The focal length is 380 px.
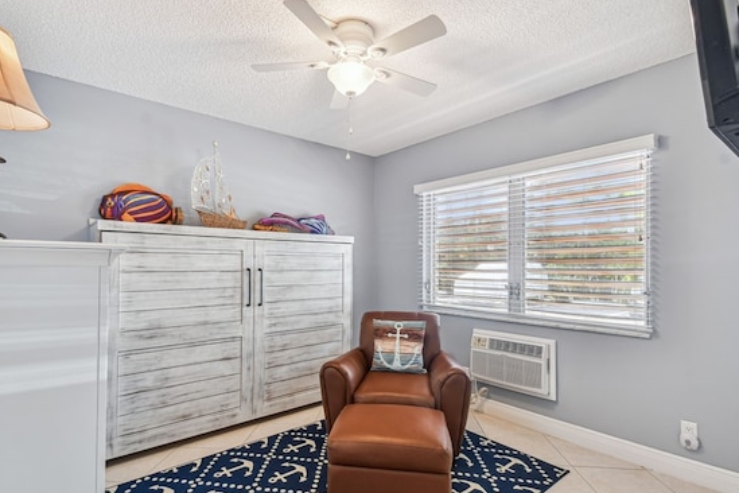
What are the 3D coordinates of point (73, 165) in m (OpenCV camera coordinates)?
(-2.01, -0.55, 2.56)

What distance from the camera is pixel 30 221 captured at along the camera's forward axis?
2.41 meters

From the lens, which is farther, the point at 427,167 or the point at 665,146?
the point at 427,167

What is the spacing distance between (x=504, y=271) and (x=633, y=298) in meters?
0.92

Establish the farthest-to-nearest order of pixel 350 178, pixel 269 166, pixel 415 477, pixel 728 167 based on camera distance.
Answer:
pixel 350 178, pixel 269 166, pixel 728 167, pixel 415 477

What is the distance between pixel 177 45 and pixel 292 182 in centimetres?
165

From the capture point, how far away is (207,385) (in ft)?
8.80

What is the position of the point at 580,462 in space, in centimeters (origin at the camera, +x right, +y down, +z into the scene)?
(133, 137, 239)

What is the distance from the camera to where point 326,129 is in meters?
3.52

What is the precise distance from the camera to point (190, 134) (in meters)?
3.07

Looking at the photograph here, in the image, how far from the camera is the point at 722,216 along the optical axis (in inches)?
86.0

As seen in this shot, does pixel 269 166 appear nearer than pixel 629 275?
No

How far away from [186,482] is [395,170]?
10.7 feet

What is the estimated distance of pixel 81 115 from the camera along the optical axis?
260 cm

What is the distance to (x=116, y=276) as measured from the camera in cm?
233

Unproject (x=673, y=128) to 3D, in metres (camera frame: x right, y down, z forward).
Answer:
(1.83, -0.71, 2.36)

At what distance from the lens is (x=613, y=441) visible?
2.50m

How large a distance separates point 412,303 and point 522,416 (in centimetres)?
141

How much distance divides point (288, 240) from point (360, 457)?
6.03ft

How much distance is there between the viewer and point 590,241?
8.69 ft

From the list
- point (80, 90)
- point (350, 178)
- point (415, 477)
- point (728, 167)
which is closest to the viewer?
point (415, 477)

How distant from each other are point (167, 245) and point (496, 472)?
254 cm

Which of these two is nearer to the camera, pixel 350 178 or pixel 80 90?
pixel 80 90
